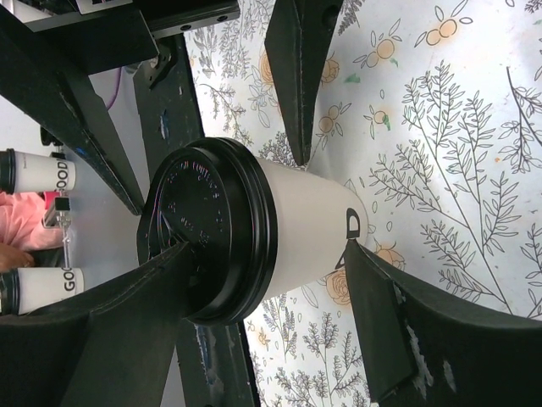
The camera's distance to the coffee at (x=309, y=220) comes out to 16.2 centimeters.
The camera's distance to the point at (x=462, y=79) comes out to 17.9 centimeters.
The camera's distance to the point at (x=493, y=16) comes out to 16.9 centimeters.
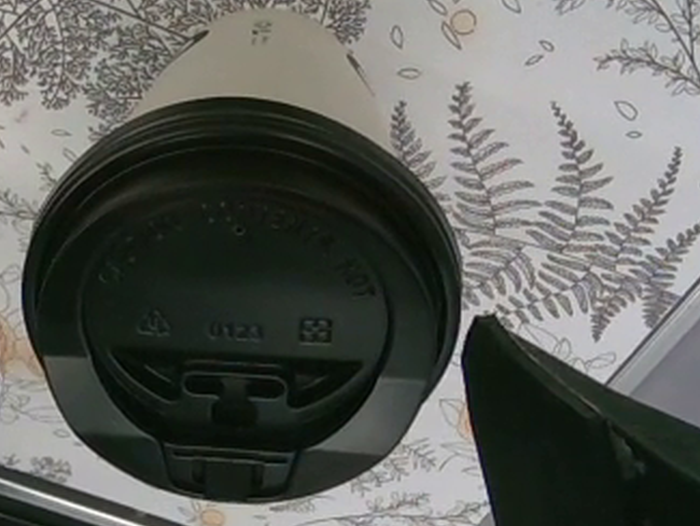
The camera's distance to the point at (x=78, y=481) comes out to 36.1 centimeters.
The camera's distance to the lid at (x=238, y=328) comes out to 16.1 centimeters.
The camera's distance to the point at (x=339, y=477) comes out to 18.2 centimeters.
